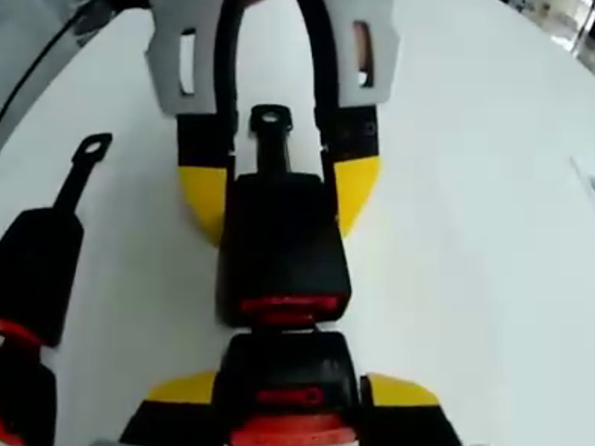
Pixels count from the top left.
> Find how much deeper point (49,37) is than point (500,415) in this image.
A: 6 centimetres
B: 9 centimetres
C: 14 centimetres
C
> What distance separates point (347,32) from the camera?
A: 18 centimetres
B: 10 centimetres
B
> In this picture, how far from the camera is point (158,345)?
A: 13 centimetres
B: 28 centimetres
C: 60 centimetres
A
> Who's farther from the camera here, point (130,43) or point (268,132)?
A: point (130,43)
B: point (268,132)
A
